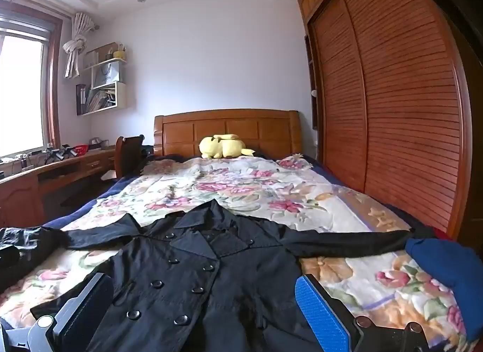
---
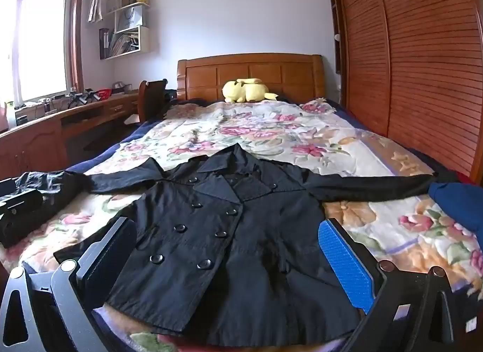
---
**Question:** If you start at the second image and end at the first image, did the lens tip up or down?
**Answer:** up

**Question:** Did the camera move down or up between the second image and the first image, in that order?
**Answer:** up

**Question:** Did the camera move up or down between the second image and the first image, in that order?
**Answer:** up

